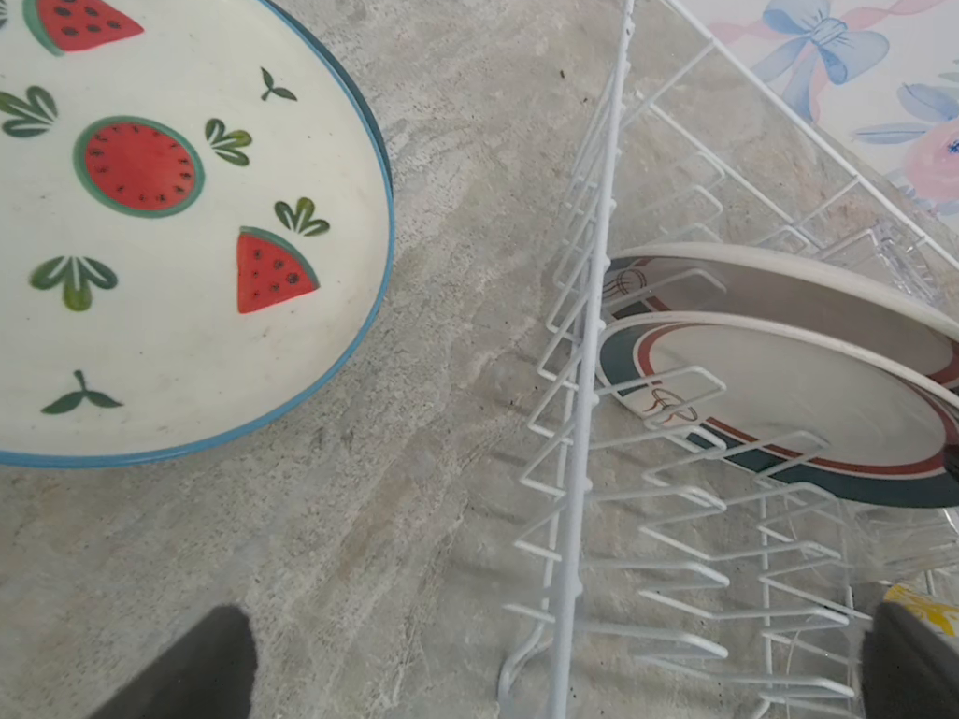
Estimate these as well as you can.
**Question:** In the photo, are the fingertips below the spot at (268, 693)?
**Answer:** No.

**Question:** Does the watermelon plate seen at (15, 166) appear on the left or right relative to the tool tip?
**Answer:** Left.

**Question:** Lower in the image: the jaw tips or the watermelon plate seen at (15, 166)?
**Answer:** The jaw tips.

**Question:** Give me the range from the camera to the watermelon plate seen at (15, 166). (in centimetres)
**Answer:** 20.3 centimetres.

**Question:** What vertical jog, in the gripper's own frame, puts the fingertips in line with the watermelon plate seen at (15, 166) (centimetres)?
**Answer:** 2.7 centimetres up.

